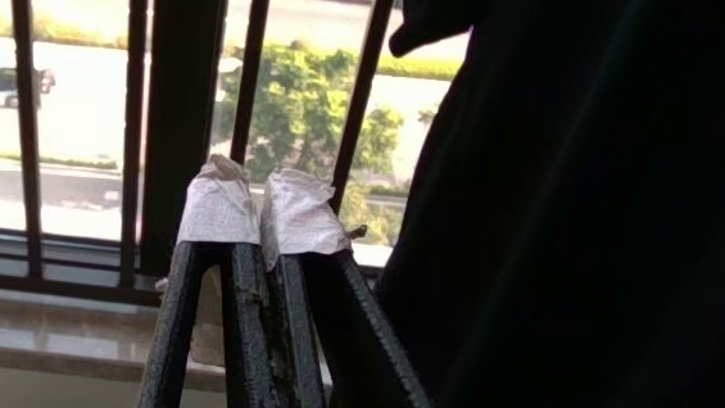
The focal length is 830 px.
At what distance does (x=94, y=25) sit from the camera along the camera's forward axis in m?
1.065

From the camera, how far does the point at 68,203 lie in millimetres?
1263

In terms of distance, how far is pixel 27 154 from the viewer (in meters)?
1.164

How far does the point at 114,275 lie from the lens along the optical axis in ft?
4.159

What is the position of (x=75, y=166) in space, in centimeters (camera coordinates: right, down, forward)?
(-43.1, -5.6, 121.8)

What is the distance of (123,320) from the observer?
1.263 m

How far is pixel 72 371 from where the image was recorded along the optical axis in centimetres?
121.1

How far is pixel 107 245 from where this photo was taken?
1.304 m

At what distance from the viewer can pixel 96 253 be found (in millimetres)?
1288

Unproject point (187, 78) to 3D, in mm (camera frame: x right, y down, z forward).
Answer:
(-193, -139, 925)

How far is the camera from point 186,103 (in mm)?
938
